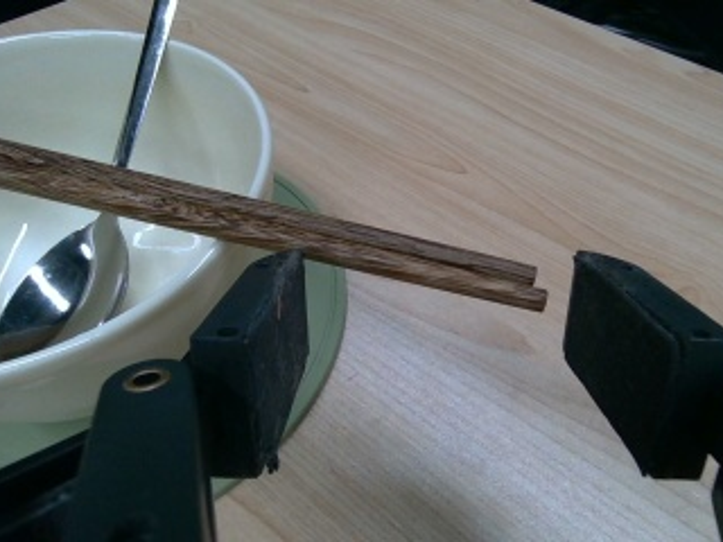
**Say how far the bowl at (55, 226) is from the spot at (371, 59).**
18.2 cm.

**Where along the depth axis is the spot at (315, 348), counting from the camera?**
16.5 cm.

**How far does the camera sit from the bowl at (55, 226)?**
18.0 cm.

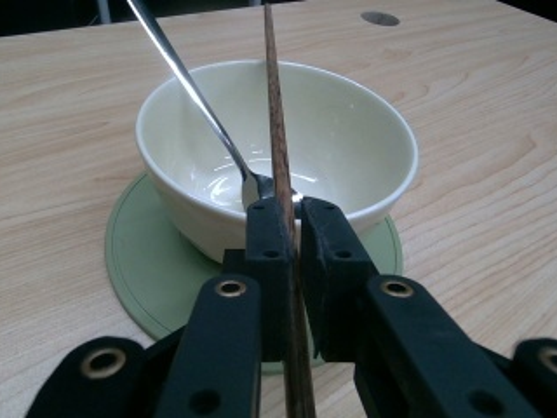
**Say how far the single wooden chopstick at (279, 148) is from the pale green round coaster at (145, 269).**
9.4 cm.

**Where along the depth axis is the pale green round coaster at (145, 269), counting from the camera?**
18.0 cm.

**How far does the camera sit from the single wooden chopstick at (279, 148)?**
13.4 cm.

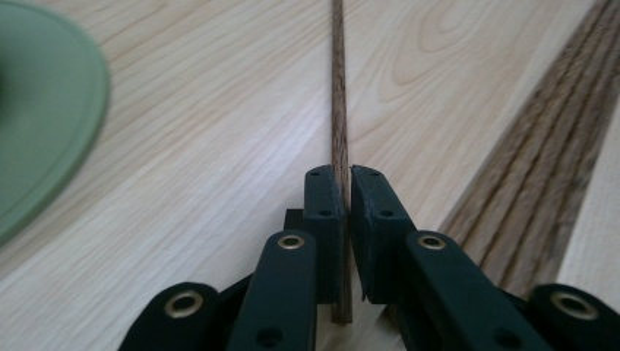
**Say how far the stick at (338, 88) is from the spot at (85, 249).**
11.5 cm.

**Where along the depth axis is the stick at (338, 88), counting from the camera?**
14.5 cm.

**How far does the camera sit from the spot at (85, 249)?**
10.2 cm.

